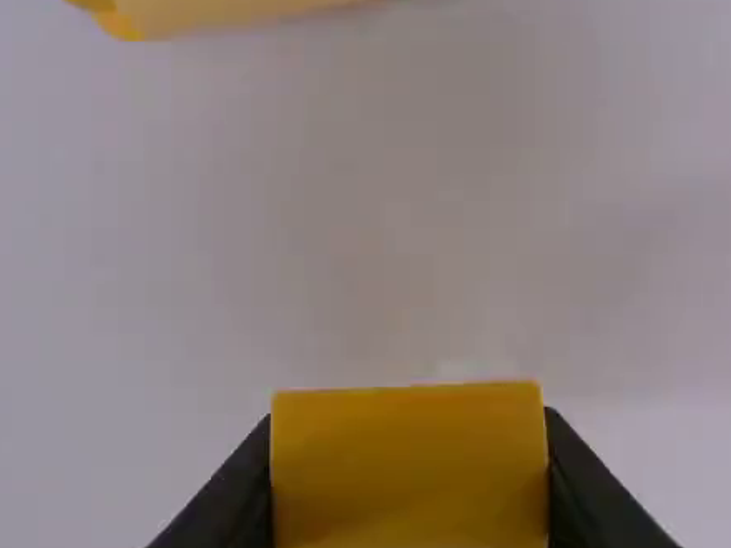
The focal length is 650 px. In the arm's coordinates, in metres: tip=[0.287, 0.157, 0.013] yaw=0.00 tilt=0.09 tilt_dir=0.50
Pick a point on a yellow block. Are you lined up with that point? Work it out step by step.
Yellow block: at (411, 484)
Spot straight below the gripper: (417, 447)
Error right in the picture ≈ -0.002 m
Error up in the picture ≈ 0.011 m (as if seen from straight overhead; perspective puts the point's pixel below the landing spot)
Picture right, in the arm's axes = (cos(yaw), sin(yaw)) = (cos(0.00), sin(0.00)) = (1.000, 0.000)
Picture up, in the arm's axes = (-sin(yaw), cos(yaw)) = (0.000, 1.000)
Move = error right × picture right + error up × picture up = -0.002 × (1.000, 0.000) + 0.011 × (0.000, 1.000) = (-0.002, 0.011) m
Target = tip + move = (0.287, 0.157) + (-0.002, 0.011) = (0.285, 0.168) m
Length of the move = √((-0.002)² + 0.011²) = 0.011 m
Lined up (within 0.02 m)? 0.011 < 0.02, so yes
